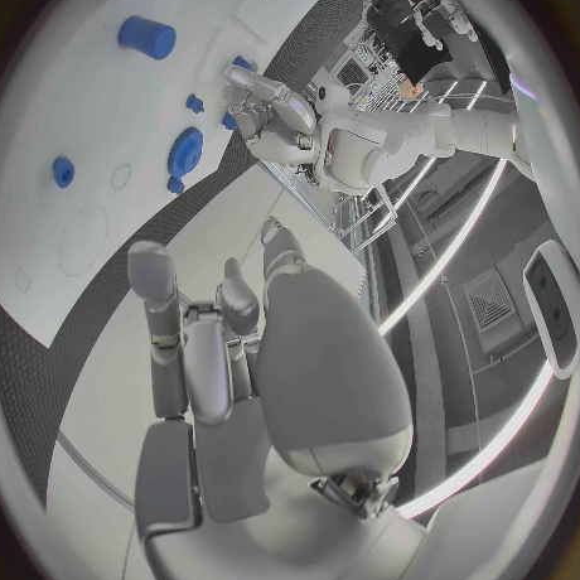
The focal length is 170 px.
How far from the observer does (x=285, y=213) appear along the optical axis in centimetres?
138.8

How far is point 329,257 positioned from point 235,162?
118.9cm

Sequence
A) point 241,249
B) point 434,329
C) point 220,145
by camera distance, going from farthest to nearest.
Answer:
point 434,329
point 241,249
point 220,145

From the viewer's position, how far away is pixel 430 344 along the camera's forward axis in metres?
1.934

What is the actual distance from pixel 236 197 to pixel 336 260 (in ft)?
3.134

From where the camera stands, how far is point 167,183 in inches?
7.56

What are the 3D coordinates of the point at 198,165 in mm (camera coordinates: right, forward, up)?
(-163, 251, 181)

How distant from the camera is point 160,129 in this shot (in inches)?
4.61

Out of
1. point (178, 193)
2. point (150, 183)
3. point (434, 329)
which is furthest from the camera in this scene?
point (434, 329)

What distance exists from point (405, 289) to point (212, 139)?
10.320 feet

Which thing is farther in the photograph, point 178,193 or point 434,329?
point 434,329

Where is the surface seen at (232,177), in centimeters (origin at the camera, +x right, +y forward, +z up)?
(-19.1, 51.3, 30.7)

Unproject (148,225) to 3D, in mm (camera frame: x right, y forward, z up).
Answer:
(-223, 206, 84)

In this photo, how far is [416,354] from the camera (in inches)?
82.80

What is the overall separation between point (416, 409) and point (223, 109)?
290.9 centimetres

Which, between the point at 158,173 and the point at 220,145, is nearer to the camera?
the point at 158,173

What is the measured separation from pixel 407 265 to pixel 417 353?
1.248m

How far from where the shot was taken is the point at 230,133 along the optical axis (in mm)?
274

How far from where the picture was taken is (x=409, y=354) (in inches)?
86.56

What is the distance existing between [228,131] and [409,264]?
10.675ft

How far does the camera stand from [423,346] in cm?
204.9

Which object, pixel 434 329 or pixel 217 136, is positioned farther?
pixel 434 329

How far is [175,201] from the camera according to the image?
25.7 centimetres
